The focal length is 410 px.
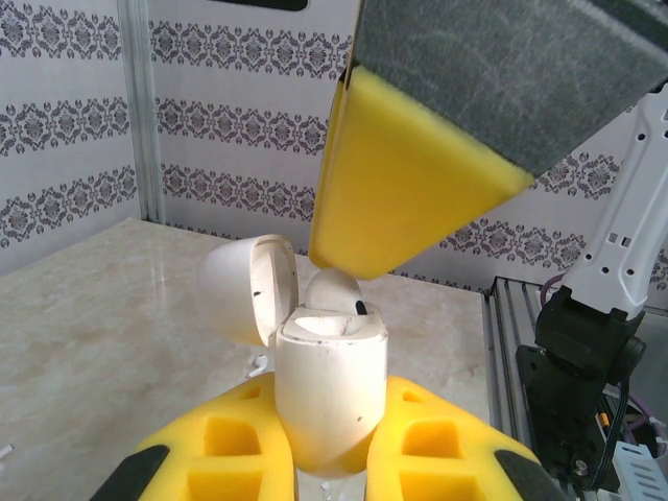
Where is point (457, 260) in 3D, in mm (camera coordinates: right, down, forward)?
(241, 12, 758)

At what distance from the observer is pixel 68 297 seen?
57.7cm

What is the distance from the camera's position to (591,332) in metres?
0.386

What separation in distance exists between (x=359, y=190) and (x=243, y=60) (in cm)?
75.2

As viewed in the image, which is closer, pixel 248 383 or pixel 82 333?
pixel 248 383

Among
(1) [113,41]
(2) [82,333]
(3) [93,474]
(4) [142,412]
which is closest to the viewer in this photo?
(3) [93,474]

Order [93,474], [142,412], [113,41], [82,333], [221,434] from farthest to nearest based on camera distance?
[113,41], [82,333], [142,412], [93,474], [221,434]

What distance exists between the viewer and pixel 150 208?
898mm

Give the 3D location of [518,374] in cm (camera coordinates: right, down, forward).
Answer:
(24.0, 15.1, 51.2)

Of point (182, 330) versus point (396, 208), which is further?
point (182, 330)

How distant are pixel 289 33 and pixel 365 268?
0.712 m

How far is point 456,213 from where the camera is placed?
0.072 metres

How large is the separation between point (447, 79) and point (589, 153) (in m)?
0.697

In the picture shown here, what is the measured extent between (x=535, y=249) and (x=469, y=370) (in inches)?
12.19

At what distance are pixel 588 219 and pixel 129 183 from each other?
86.2 cm

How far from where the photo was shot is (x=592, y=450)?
1.315 ft

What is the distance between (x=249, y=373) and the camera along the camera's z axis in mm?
473

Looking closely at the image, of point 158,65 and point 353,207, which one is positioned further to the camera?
point 158,65

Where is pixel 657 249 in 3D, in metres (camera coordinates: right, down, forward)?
(0.285, -0.003, 0.350)

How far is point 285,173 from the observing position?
2.607 feet

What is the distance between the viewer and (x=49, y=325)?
0.520 m

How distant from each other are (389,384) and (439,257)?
711 mm

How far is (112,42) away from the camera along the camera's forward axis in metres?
0.736
